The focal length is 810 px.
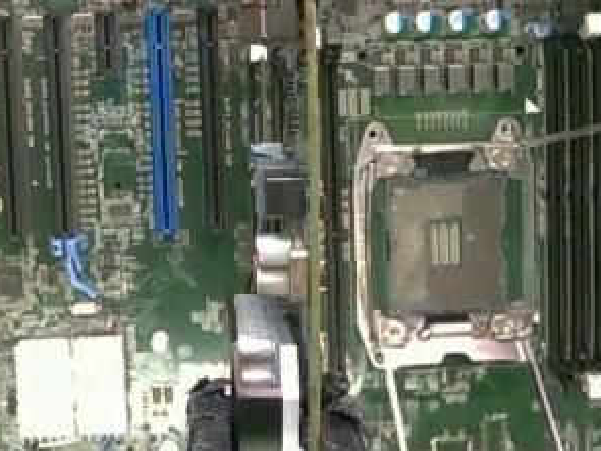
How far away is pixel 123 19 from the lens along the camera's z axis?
31.7 centimetres

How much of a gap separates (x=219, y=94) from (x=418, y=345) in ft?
0.43

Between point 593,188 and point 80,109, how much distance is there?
21.7cm

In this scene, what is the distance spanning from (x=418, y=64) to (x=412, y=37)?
1.1 centimetres

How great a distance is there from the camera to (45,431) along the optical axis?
330 mm

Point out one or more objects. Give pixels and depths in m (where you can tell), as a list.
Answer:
- thin dark green circuit card [269, 347]
- motherboard [115, 186]: 0.325 m

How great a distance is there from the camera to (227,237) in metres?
0.33

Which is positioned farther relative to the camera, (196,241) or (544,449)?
(544,449)

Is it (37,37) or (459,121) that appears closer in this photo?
(37,37)

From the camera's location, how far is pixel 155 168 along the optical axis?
0.32m

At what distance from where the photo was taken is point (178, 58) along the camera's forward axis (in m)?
0.32

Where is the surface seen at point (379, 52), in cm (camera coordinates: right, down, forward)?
(3.2, -7.1, 33.0)

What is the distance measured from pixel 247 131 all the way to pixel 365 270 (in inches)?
2.99

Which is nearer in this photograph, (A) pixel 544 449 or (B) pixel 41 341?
(B) pixel 41 341

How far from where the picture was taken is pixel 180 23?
32.0cm

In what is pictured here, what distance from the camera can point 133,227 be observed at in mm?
328

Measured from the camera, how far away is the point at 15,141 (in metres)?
0.32

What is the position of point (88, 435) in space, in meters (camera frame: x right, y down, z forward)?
(-0.088, 0.087, 0.333)
